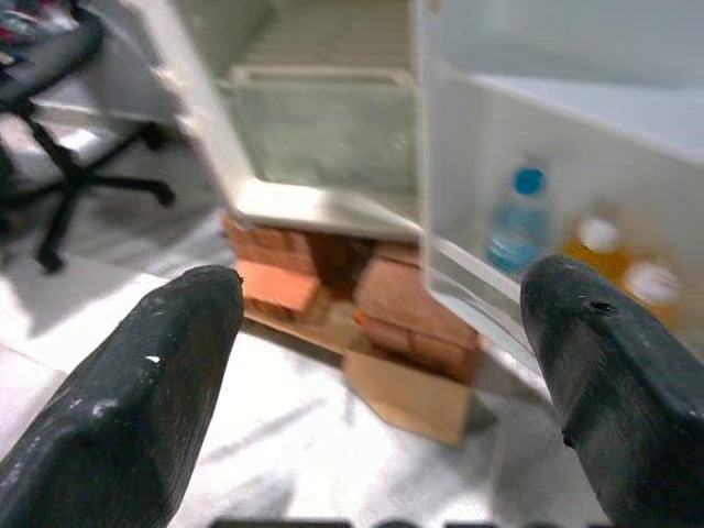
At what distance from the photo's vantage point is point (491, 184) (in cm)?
49.0

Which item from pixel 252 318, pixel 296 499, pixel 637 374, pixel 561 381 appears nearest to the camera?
pixel 637 374

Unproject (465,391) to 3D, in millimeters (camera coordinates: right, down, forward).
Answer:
(192, 222, 766)

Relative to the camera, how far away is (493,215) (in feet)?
1.684

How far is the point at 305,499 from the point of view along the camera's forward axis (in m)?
0.756

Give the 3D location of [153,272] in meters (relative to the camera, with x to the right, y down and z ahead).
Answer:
(-0.506, 0.026, 1.128)

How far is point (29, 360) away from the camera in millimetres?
1022

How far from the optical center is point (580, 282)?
82 mm

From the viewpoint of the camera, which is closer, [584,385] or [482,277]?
[584,385]

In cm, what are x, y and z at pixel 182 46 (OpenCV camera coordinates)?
(-25.2, -31.6, 65.5)

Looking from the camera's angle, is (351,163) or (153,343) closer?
(153,343)

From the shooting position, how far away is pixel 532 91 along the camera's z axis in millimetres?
354

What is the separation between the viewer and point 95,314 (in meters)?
1.075

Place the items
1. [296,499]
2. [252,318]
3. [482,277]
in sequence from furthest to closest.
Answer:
[252,318], [296,499], [482,277]

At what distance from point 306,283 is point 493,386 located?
0.424m

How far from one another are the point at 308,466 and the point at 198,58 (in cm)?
70.4

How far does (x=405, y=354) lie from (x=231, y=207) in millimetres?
434

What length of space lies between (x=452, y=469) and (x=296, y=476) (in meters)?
0.271

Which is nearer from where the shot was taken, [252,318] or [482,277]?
[482,277]

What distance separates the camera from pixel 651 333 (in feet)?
0.213

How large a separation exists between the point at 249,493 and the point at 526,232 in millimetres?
638

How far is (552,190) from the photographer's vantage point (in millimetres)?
444

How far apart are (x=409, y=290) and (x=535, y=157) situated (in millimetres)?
383
